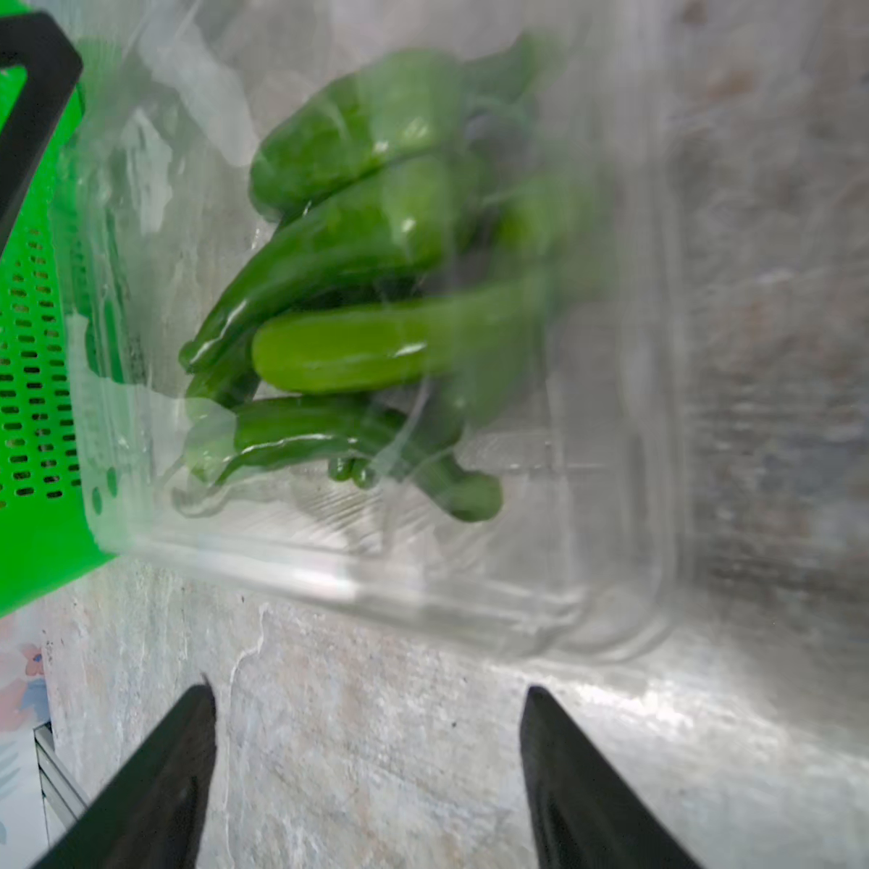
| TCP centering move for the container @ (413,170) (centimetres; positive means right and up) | 1, 9 |
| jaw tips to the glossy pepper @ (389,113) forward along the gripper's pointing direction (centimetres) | 6 |
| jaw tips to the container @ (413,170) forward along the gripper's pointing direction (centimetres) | 6 |
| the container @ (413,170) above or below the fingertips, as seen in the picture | above |
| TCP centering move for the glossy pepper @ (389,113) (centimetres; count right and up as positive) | 0, 10 |
